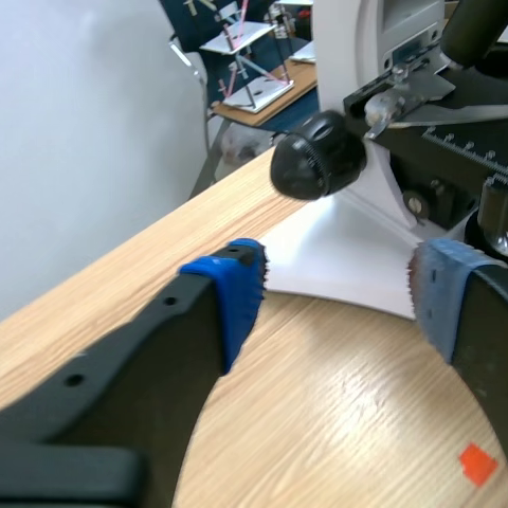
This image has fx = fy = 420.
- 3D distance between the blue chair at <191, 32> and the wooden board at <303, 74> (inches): 13.2
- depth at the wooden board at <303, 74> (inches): 49.1
